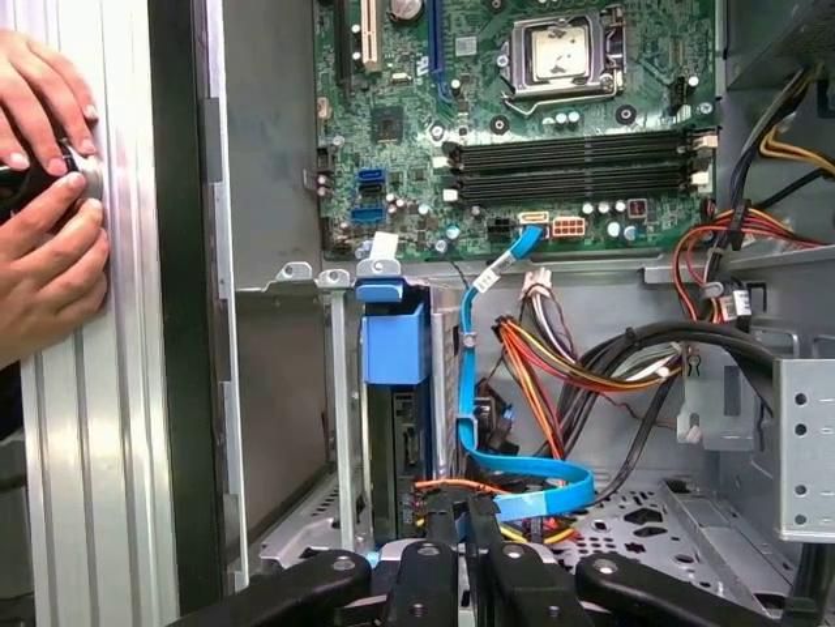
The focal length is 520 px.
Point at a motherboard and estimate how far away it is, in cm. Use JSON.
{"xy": [479, 118], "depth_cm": 32.8}
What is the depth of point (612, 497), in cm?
31.7
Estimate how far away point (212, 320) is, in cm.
19.8
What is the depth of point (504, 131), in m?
0.325
